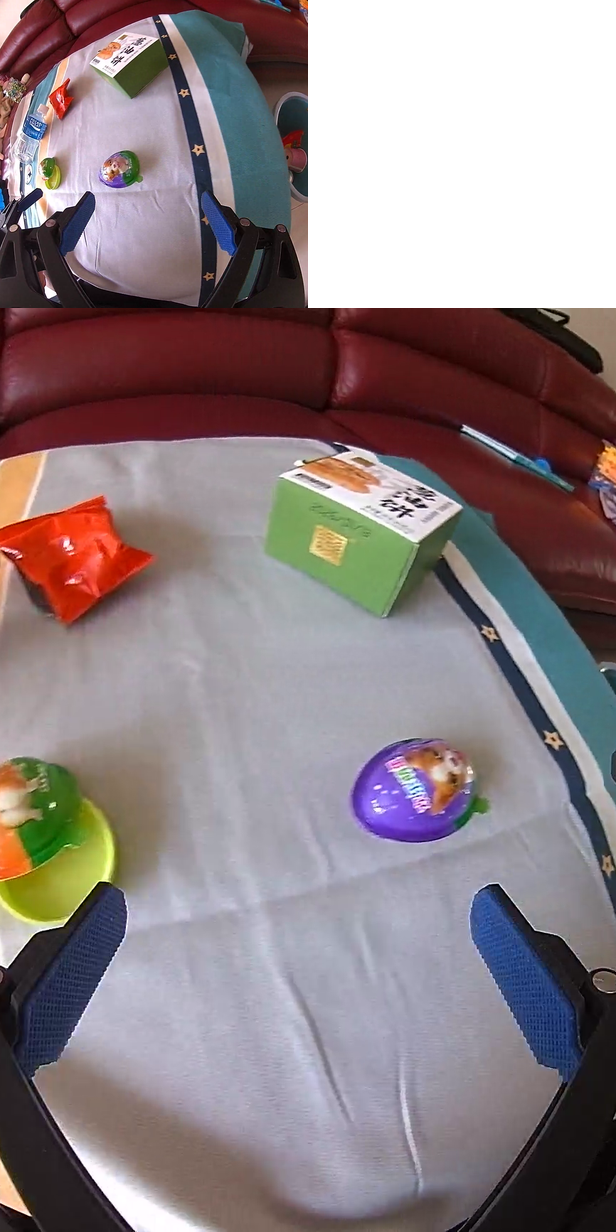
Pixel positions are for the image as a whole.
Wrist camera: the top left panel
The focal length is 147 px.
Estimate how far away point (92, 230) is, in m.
0.205
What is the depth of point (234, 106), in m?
0.170
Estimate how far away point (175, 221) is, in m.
0.168
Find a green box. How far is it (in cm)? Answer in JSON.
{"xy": [130, 63], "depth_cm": 17.5}
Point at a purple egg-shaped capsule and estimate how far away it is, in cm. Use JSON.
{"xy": [119, 169], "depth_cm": 18.5}
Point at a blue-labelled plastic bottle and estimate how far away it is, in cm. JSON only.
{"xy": [30, 135], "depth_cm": 26.6}
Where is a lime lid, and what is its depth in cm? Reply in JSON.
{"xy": [54, 183], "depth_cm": 25.2}
